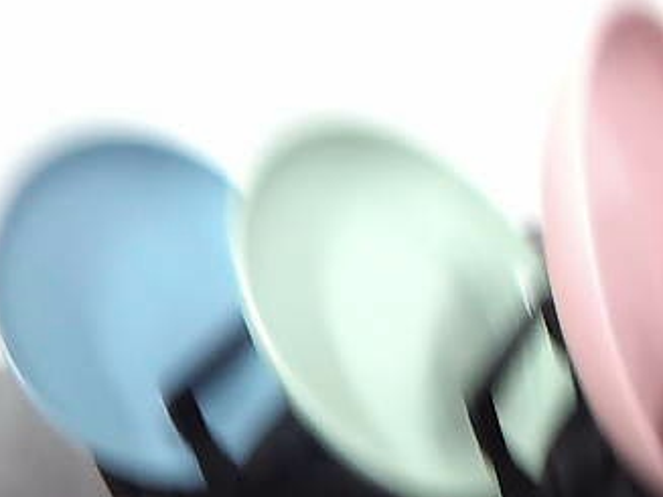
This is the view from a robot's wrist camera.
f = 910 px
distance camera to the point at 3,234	48.3 centimetres.
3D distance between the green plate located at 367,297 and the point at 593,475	13.6 centimetres.
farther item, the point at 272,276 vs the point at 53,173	The point at 53,173.
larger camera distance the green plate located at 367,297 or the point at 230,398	The point at 230,398.
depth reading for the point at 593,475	40.8 centimetres.
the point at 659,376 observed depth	36.3 centimetres.
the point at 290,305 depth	40.5 centimetres.
